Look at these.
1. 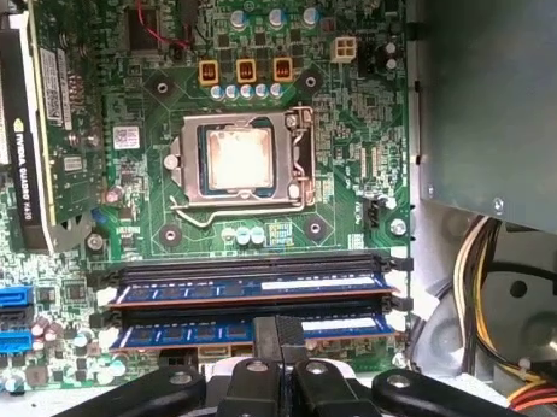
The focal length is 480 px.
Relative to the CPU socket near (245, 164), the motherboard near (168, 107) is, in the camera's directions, 3.9 cm left, 2.9 cm up and 0.2 cm forward.
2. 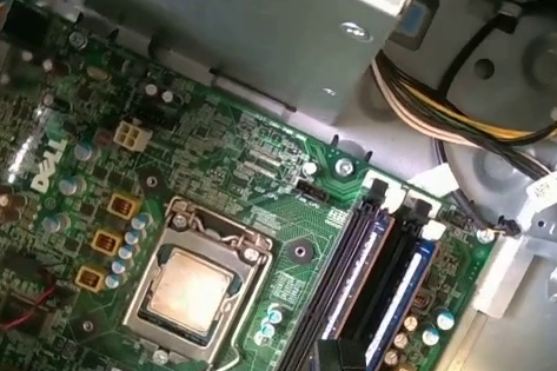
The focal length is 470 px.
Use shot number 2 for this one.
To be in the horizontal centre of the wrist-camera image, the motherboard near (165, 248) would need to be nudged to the right.
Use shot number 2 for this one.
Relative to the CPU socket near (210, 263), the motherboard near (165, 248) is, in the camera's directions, 2.0 cm left, 0.7 cm up and 0.0 cm back.
